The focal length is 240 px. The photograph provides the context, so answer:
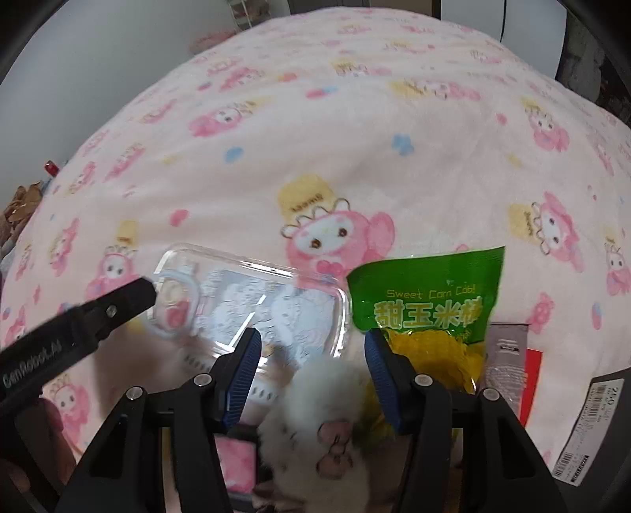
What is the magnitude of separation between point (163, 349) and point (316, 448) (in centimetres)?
12.5

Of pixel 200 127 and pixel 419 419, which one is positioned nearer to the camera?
pixel 419 419

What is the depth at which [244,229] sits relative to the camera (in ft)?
0.59

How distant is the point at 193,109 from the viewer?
273 mm

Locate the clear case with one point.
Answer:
[252, 300]

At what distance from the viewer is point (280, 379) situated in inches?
5.46

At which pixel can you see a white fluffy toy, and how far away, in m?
(323,407), 0.108 m

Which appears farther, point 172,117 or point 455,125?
point 172,117

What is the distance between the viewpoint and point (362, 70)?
0.875 feet

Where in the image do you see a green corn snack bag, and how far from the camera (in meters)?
[430, 296], 0.138 meters

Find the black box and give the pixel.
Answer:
(592, 418)

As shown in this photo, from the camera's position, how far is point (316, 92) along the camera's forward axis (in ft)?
0.69

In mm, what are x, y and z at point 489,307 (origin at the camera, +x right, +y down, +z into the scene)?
(107, 23, 117)

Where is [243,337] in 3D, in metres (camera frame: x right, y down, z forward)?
(-0.032, 0.032, 0.108)

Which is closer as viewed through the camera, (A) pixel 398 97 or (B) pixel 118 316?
(B) pixel 118 316

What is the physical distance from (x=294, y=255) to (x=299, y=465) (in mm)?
133

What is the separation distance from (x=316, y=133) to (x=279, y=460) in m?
0.23

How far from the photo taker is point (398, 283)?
0.474 ft

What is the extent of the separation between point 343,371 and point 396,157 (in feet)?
0.53

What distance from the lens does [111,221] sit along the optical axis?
0.20 metres

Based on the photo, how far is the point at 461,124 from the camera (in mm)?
163
